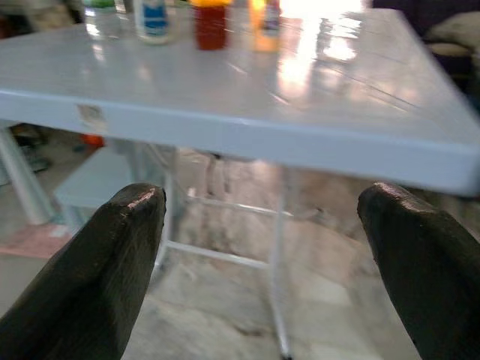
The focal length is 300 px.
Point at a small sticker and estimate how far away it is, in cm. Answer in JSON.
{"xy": [91, 117], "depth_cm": 34.2}
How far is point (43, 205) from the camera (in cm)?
123.3
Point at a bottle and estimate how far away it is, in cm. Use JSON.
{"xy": [154, 17], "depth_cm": 52.7}
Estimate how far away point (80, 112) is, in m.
0.34
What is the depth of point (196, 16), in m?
0.48
